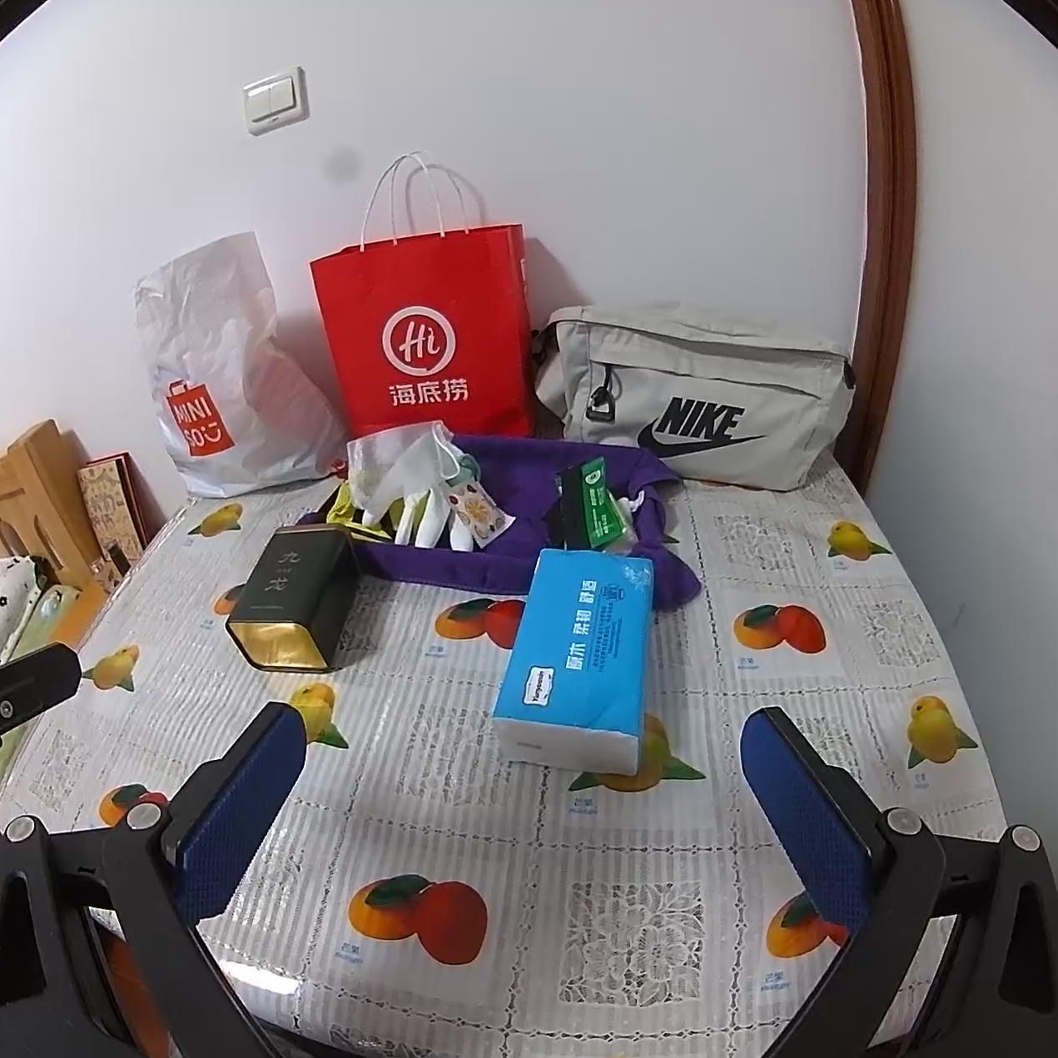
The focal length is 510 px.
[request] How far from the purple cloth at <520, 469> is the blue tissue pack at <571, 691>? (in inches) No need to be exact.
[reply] ~13 in
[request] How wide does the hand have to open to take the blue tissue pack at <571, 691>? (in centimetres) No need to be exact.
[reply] ~9 cm
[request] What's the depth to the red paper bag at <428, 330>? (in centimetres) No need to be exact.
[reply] ~53 cm
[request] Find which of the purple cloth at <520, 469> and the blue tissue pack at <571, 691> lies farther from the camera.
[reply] The purple cloth
